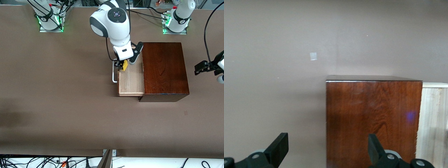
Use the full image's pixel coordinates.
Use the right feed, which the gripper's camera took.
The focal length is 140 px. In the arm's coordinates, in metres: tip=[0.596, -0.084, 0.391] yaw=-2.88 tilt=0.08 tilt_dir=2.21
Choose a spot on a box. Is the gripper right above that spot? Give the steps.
Box: at (371, 119)
Spot straight below the gripper: (330, 98)
Gap right in the image ≈ 0.107 m
Gap up in the image ≈ -0.061 m
Image right, in the arm's axes = (cos(yaw), sin(yaw)) = (cos(-2.88), sin(-2.88)) = (-0.966, -0.259)
Image up, in the arm's axes = (-sin(yaw), cos(yaw)) = (0.259, -0.966)
Move = gap right · image right + gap up · image up = 0.107 · (-0.966, -0.259) + (-0.061) · (0.259, -0.966) = (-0.119, 0.031) m
Target = tip + move = (0.596, -0.084) + (-0.119, 0.031) = (0.477, -0.053) m
Length of the move = √((-0.119)² + 0.031²) = 0.123 m
Lined up (within 0.02 m)? 0.123 ≥ 0.02, so no
